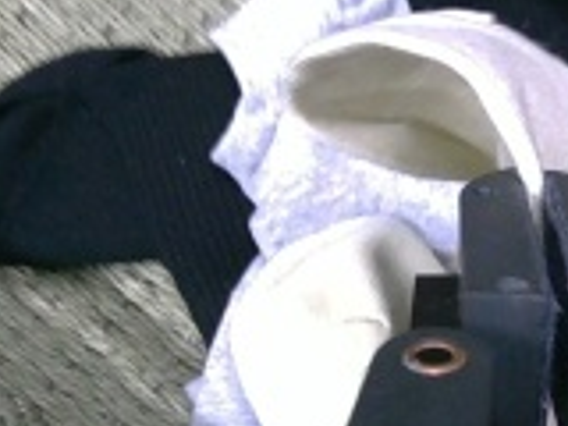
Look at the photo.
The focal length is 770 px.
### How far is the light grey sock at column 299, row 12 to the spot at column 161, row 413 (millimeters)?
137 millimetres

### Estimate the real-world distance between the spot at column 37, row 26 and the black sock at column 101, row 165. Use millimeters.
63 millimetres

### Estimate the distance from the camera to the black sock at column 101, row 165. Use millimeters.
271 millimetres

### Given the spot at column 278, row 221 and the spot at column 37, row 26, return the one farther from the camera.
the spot at column 37, row 26

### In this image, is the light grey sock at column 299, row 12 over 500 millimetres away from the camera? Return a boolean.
false

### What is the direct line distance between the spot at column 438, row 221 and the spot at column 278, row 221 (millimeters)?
49 millimetres

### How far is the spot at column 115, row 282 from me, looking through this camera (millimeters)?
274 millimetres

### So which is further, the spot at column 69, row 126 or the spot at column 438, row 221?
the spot at column 69, row 126

